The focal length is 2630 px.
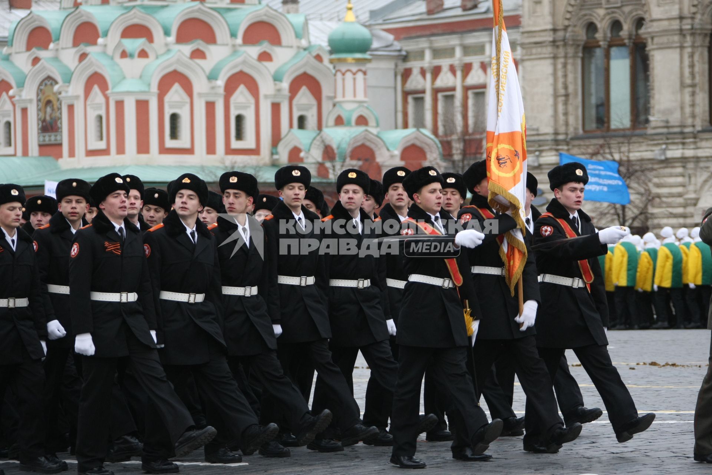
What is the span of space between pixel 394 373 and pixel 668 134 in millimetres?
60366

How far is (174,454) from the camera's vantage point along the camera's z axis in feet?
54.5

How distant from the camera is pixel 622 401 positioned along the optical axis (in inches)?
677

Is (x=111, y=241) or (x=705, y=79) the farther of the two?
(x=705, y=79)

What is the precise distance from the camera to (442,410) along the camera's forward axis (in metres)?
19.6

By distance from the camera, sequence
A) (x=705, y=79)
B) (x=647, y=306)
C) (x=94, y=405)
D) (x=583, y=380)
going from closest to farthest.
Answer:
(x=94, y=405) → (x=583, y=380) → (x=647, y=306) → (x=705, y=79)

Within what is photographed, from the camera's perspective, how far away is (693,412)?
68.8ft

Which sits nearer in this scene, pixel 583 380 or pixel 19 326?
pixel 19 326

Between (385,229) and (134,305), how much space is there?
3118mm

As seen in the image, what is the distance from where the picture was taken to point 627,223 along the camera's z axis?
240 feet

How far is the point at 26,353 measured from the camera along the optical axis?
676 inches

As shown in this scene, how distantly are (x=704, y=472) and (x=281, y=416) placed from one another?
13.1 feet

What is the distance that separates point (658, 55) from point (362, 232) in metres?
60.0

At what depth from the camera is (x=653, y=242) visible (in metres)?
44.3

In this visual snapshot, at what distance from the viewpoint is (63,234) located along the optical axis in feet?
61.8

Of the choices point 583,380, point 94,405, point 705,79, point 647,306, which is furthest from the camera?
point 705,79

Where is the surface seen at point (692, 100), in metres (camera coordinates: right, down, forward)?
(9.96, -4.04, 77.87)

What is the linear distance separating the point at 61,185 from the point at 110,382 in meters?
2.90

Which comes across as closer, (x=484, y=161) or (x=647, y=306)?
(x=484, y=161)

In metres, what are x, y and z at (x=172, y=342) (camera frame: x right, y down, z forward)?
(-1.18, 0.68, 16.94)

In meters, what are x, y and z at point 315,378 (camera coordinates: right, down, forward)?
(-0.44, 1.52, 28.52)

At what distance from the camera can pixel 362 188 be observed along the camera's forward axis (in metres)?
19.3

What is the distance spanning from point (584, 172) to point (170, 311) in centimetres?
326
